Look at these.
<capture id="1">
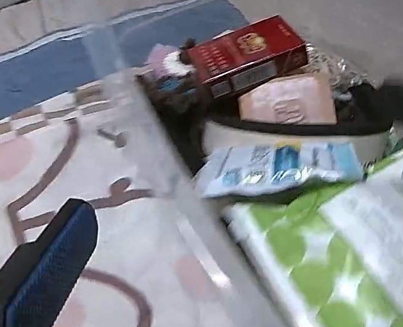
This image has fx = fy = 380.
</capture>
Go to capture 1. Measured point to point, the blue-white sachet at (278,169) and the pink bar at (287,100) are 95 mm apart.
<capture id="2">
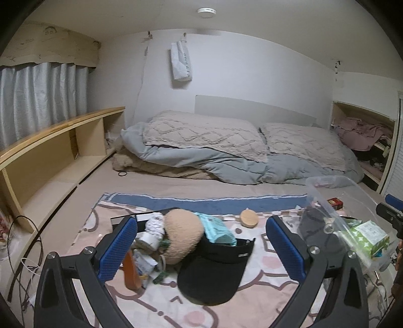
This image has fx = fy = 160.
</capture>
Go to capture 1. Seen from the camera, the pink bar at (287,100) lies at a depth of 293 mm.
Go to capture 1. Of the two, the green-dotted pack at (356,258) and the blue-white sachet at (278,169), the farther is the blue-white sachet.
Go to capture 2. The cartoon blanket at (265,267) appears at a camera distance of 341 mm.
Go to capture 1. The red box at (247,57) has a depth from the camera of 292 mm.
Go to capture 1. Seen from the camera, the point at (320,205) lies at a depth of 197 mm.
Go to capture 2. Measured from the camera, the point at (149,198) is 589 mm away.
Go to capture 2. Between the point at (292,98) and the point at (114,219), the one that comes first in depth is the point at (114,219).
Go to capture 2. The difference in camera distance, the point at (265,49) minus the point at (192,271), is 547 mm.
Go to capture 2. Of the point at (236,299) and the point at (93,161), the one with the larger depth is the point at (93,161).
